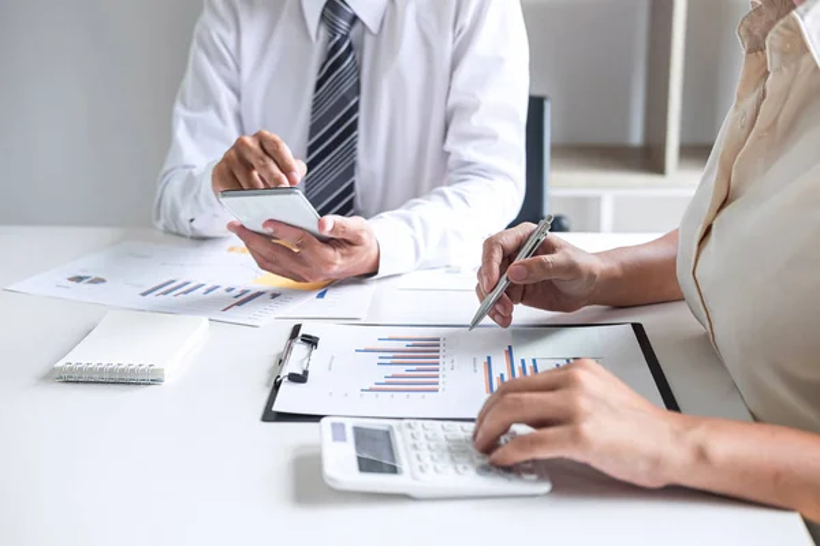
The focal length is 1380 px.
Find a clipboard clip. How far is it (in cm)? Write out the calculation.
Location: (287, 356)
Edge pixels: (278, 386), (309, 335)
Apparent size = √((309 - 278)² + (386 - 335)²) = 60 px
True size ≈ 5.0 cm
Depth = focal length · true size / apparent size = 1380 · 5.0 / 60 = 115.0 cm
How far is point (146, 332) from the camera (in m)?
1.153
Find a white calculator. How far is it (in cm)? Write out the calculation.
Location: (417, 462)
Edge pixels: (321, 445), (551, 483)
Apparent size = √((551 - 321)² + (483 - 445)²) = 233 px
True size ≈ 15.7 cm
Depth = focal length · true size / apparent size = 1380 · 15.7 / 233 = 93.0 cm
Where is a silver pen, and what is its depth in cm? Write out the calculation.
Location: (518, 258)
Edge pixels: (470, 331), (551, 214)
Apparent size = √((551 - 470)² + (331 - 214)²) = 142 px
True size ≈ 12.2 cm
Depth = focal length · true size / apparent size = 1380 · 12.2 / 142 = 118.6 cm
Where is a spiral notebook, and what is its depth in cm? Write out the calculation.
Location: (133, 348)
Edge pixels: (55, 369), (207, 329)
Apparent size = √((207 - 55)² + (369 - 329)²) = 157 px
True size ≈ 12.7 cm
Depth = focal length · true size / apparent size = 1380 · 12.7 / 157 = 111.6 cm
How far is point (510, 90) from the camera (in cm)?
158.8
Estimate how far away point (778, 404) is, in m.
0.997
